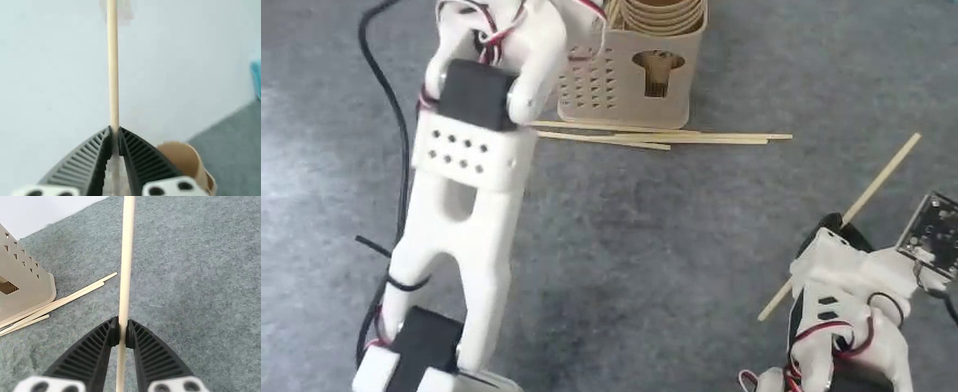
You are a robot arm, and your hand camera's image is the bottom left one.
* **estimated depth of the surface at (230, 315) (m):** 0.247
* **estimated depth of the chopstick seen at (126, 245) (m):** 0.108
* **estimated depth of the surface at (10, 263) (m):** 0.243
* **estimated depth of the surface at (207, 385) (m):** 0.213
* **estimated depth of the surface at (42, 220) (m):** 0.418
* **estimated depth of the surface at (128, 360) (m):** 0.245
